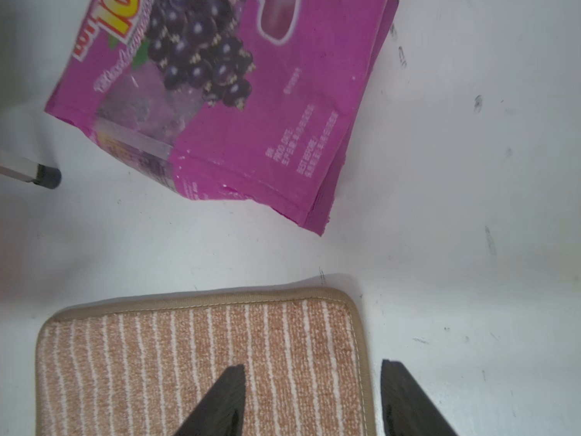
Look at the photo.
1. What's the camera's distance to the spot at 277,380? (Unit: inches) Round it.
About 6 inches
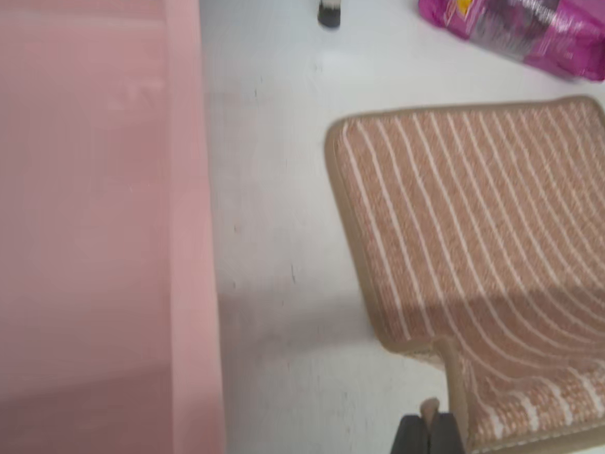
2. What's the camera's distance to the spot at 140,1? (Unit: inches) Round it.
About 9 inches
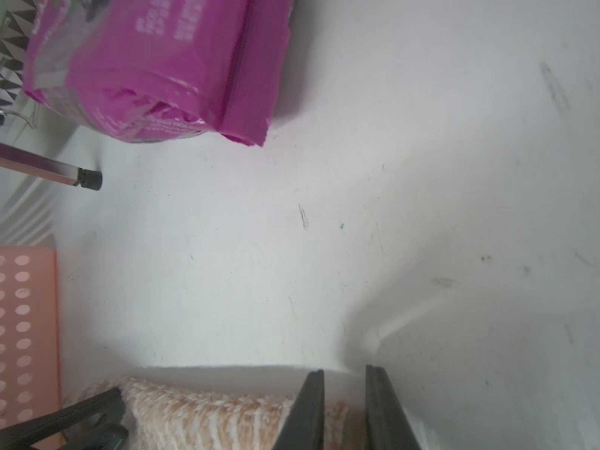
3. What's the camera's distance to the spot at 314,106? (Unit: inches) Round it.
About 5 inches
